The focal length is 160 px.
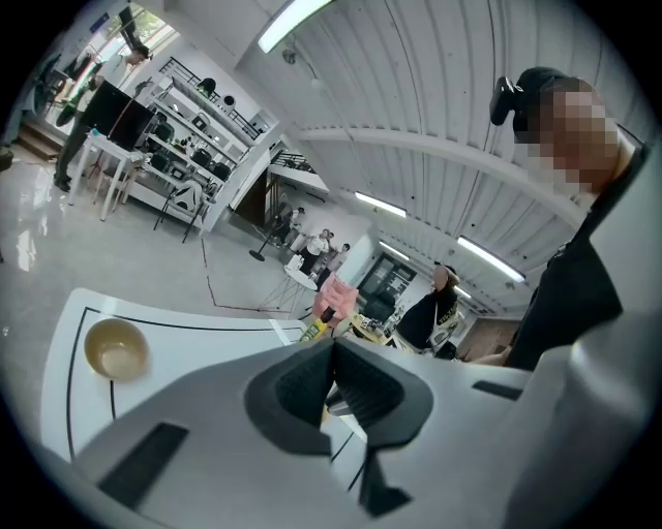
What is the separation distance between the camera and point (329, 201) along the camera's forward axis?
4.360m

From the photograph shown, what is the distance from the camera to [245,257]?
278.6 centimetres

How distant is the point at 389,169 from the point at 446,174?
0.983 meters

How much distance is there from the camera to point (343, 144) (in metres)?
2.433

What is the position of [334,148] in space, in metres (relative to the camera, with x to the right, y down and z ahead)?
(0.054, -2.314, 2.705)

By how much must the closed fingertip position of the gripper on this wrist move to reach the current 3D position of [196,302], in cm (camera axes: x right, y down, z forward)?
(-129.4, 31.1, 107.6)

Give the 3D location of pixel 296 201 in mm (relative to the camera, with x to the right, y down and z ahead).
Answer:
(-1129, -1973, 4714)

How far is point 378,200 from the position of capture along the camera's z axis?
2.742m

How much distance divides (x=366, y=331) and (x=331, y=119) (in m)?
3.063

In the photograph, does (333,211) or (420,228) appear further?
(333,211)

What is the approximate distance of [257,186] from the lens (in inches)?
196.41

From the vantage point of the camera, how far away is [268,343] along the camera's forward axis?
17.82 inches

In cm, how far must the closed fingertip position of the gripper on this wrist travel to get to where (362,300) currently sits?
443.2

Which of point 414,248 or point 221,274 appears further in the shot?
point 414,248

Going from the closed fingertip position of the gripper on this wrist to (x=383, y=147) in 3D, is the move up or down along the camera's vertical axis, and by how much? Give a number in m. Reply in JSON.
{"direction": "up", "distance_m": 1.819}

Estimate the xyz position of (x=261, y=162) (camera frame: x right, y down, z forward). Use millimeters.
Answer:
(-2216, -3182, 4162)

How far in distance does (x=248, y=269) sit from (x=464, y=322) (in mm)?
5817

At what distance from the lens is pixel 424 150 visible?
137.8cm

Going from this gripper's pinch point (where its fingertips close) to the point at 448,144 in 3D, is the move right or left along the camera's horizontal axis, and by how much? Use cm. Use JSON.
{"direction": "right", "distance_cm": 122.3}

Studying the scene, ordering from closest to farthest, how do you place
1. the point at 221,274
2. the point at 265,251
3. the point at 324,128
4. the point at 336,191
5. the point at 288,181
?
the point at 221,274, the point at 324,128, the point at 265,251, the point at 336,191, the point at 288,181

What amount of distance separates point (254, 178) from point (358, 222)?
3394 mm

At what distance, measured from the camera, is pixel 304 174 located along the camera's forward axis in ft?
14.440

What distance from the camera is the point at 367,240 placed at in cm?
410.0

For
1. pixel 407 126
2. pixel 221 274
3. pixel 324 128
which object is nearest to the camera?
pixel 407 126

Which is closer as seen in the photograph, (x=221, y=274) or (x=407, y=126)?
(x=407, y=126)

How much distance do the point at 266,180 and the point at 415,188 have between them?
5.095m

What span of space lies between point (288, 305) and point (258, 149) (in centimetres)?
289.0
